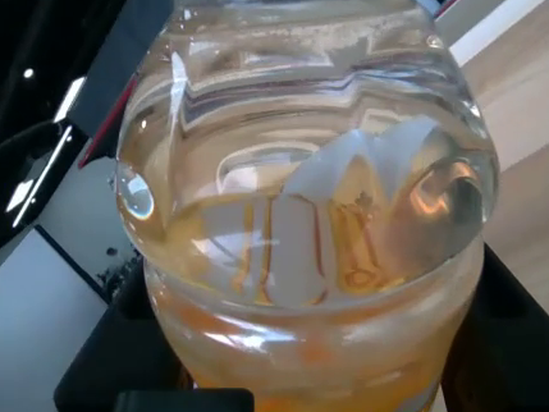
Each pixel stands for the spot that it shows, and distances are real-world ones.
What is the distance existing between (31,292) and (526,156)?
2.219 feet

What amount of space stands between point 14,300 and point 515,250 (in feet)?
2.19

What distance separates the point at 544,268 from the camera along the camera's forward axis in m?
0.35

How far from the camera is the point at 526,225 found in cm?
39.7

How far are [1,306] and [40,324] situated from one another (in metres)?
0.06

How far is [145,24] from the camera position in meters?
2.02

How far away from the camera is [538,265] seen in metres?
0.35

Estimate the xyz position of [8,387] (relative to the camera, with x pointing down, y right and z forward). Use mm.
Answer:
(290, -425, 675)

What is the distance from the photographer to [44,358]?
0.66m

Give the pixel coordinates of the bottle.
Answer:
[311, 234]

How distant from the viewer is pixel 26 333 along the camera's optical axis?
64.8cm

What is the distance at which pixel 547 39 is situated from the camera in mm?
371

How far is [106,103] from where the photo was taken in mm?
2277

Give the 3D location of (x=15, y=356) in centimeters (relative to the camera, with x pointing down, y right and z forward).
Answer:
(23.5, -40.3, 65.9)
